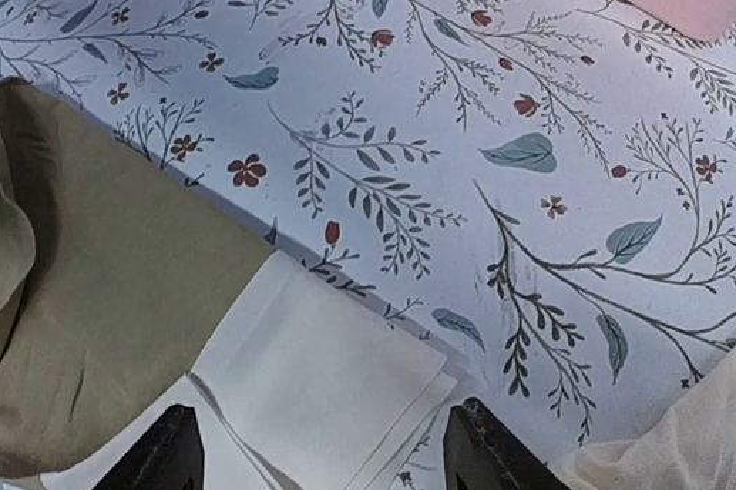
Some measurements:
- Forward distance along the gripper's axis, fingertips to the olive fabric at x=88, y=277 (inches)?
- roughly 3.8 inches
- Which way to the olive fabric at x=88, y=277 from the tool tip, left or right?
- left
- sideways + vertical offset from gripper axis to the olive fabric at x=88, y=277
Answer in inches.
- 4.0 inches left, 1.4 inches down
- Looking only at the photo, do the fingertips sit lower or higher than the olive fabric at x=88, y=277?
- lower
